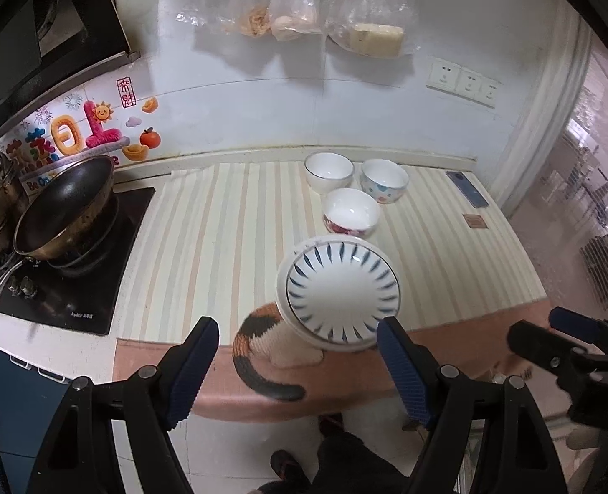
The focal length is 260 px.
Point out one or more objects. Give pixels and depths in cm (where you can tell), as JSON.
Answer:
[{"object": "black wok", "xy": [65, 213]}, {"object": "phone", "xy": [467, 188], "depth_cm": 62.8}]

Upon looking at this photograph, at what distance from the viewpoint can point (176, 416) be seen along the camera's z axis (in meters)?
0.06

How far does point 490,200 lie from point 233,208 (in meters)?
0.72

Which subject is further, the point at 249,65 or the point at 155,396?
the point at 249,65

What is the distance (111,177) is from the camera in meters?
0.38

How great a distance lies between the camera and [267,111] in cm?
53.1

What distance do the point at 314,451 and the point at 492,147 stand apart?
52.17 inches

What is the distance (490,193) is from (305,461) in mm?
1227

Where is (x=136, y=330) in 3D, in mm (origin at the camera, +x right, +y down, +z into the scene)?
(-284, 141, 350)

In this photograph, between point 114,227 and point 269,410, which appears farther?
point 114,227

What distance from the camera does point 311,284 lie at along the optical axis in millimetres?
404

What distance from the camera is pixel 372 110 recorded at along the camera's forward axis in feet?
1.80

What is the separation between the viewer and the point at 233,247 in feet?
1.53

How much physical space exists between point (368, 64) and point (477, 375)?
675 mm

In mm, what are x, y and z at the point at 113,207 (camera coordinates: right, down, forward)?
(-413, -88, 438)

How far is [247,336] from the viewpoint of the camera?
0.37 meters

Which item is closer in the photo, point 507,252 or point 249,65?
point 249,65

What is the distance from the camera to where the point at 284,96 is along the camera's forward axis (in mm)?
505
